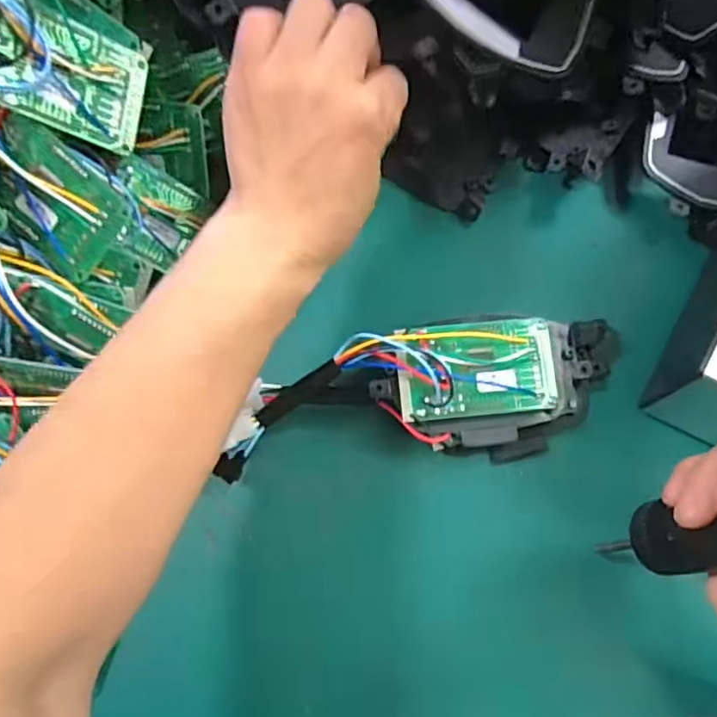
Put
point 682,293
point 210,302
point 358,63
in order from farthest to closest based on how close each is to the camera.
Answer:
point 682,293 → point 358,63 → point 210,302

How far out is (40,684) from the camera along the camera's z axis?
176 mm

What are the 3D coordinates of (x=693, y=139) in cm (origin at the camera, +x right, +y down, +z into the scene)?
(18.3, -11.7, 32.5)

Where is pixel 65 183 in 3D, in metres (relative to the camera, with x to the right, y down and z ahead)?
(-0.137, -0.080, 0.311)

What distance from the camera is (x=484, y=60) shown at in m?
0.320

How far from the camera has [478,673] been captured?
28.7 centimetres

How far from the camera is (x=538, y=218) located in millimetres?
341

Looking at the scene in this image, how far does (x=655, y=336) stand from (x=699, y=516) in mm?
147

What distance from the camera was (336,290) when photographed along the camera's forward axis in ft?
1.104

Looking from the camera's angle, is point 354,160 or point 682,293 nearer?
point 354,160

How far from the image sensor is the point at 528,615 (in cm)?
29.4

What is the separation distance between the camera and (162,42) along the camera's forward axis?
37.4 centimetres

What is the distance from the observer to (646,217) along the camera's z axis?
1.098 ft

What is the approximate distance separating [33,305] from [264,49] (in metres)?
0.159

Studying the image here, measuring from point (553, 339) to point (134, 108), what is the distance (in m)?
0.241

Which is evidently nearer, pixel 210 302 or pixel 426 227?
pixel 210 302

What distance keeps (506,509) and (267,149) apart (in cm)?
20.9

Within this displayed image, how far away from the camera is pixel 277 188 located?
273 millimetres

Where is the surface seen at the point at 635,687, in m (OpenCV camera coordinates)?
(0.140, 0.165, 0.267)

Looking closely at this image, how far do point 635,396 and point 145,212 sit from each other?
0.281 metres

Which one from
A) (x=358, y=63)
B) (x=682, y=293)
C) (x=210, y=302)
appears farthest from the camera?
(x=682, y=293)

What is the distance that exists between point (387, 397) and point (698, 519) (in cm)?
16.0

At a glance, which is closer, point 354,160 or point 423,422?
point 354,160
